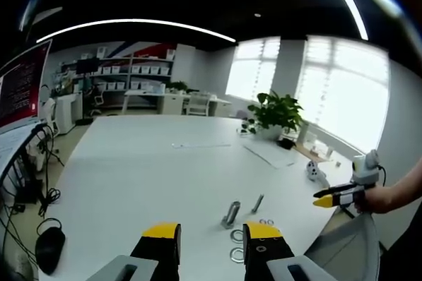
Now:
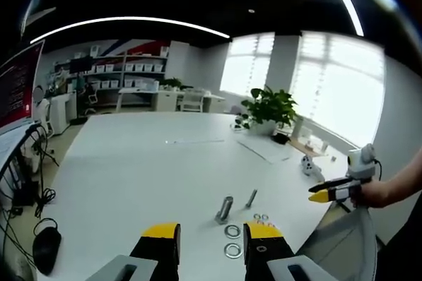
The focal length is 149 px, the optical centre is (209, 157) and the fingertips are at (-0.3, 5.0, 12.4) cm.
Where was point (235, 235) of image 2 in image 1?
[241, 240]
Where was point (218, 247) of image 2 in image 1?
[223, 251]
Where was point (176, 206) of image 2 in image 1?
[181, 209]
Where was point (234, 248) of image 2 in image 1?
[240, 252]
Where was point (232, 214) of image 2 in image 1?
[239, 219]
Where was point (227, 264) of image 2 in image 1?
[231, 268]
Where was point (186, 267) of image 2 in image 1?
[189, 270]
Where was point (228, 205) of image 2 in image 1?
[235, 210]
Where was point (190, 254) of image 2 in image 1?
[193, 256]
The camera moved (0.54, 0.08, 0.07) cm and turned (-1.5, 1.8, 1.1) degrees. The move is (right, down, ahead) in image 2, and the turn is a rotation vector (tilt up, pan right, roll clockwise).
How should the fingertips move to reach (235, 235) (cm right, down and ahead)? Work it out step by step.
In image 1: (241, 240)
Lens distortion: too large to triangulate
Depth ≈ 28.3 cm
Right of the camera ≈ 5.6 cm
Down from the camera ≈ 16.5 cm
Offset = (right, down, depth) - fingertips = (5.6, 16.5, 28.3) - (-0.3, 5.0, 12.4) = (5.9, 11.5, 15.9) cm
Between the fingers? no
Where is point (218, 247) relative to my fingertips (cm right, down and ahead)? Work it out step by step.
In image 1: (223, 251)
Lens distortion: too large to triangulate
Depth ≈ 25.1 cm
Right of the camera ≈ 1.8 cm
Down from the camera ≈ 17.3 cm
Offset = (right, down, depth) - fingertips = (1.8, 17.3, 25.1) - (-0.3, 5.0, 12.4) = (2.1, 12.3, 12.7) cm
Between the fingers? no
